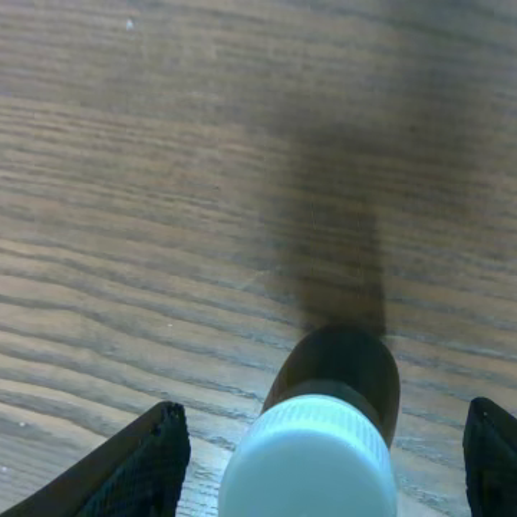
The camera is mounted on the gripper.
Q1. The round white cap at [308, 467] within 1cm of the fingers' ends? Yes or no?
A1. No.

